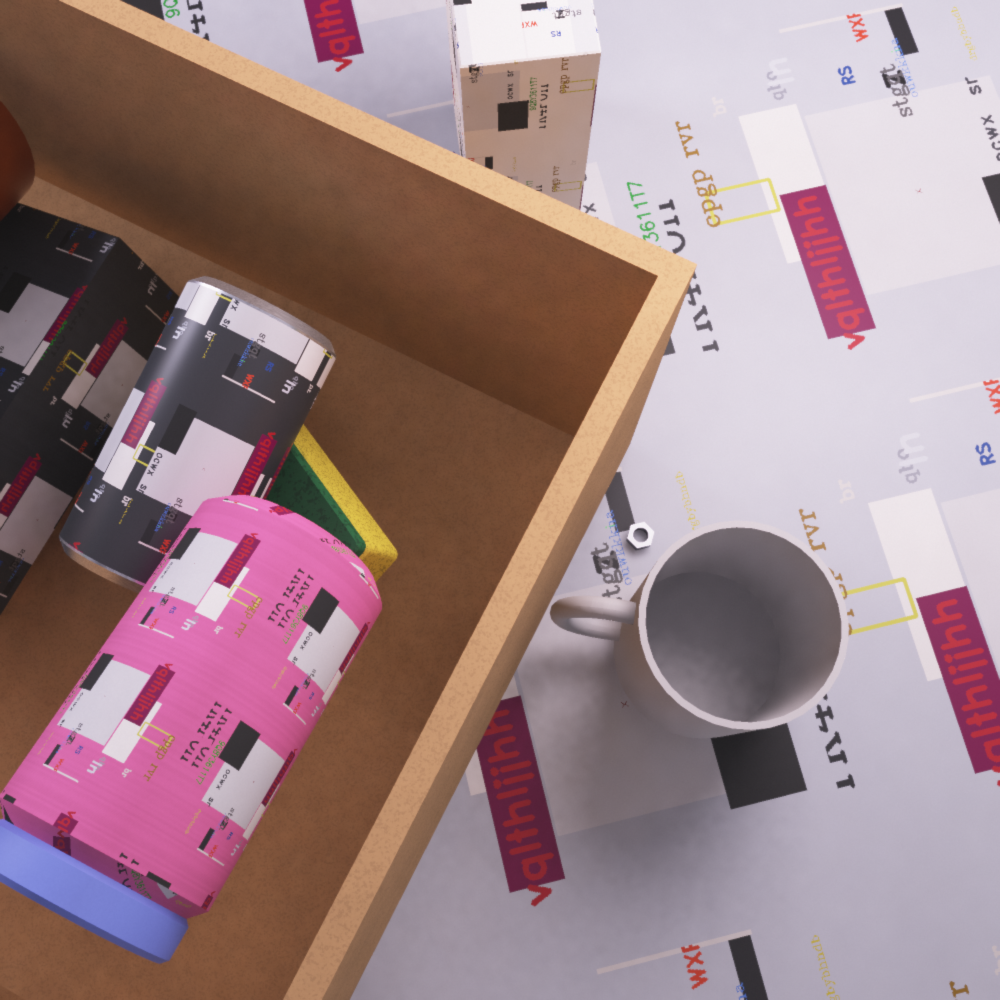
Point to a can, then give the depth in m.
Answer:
(197, 427), 0.414 m

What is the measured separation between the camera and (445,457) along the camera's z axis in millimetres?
598

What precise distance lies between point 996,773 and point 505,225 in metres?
0.380

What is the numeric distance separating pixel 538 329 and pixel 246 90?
6.15 inches

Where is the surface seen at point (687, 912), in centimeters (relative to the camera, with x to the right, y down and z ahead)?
(9.3, 20.5, 54.3)

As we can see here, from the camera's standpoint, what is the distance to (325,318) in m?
0.619

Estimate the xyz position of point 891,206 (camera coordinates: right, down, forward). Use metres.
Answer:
(0.228, -0.171, 0.637)

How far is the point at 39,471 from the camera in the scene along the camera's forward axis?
518 mm

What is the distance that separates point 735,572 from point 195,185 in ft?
1.084

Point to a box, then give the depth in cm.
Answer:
(526,89), 49.7 cm

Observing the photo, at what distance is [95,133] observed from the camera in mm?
529

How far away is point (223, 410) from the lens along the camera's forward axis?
41.6cm

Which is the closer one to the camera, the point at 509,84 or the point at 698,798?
the point at 509,84

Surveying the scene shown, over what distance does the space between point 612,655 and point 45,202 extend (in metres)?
0.418

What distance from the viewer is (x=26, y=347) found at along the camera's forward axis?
50.1 centimetres

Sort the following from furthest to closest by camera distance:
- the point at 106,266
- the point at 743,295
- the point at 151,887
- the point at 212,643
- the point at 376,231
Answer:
the point at 743,295 > the point at 106,266 > the point at 376,231 > the point at 212,643 > the point at 151,887

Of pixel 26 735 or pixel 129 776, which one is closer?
pixel 129 776

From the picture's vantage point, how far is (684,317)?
2.037ft

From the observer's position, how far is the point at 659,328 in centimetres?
38.3
